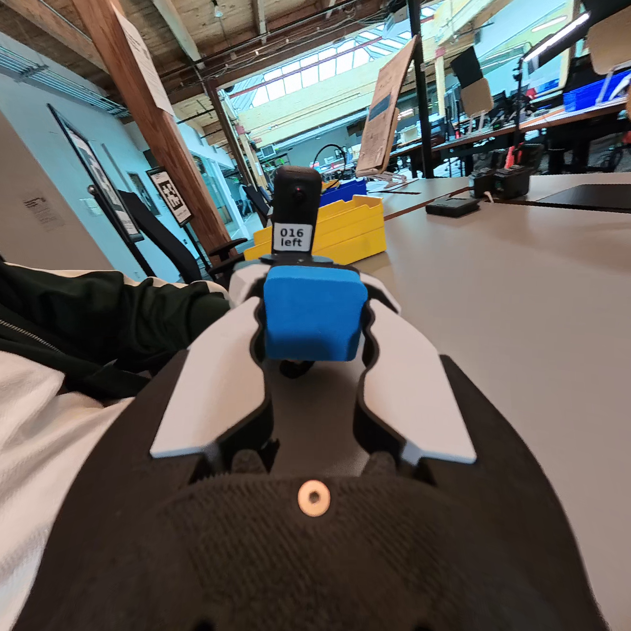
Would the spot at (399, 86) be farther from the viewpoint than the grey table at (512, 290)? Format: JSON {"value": true}
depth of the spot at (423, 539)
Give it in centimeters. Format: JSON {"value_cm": 4.6}
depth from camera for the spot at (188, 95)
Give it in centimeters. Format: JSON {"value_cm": 492.0}
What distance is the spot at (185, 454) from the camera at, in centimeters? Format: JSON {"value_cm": 6.2}
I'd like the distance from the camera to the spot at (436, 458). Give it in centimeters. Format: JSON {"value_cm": 6.2}
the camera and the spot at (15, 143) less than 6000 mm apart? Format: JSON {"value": true}
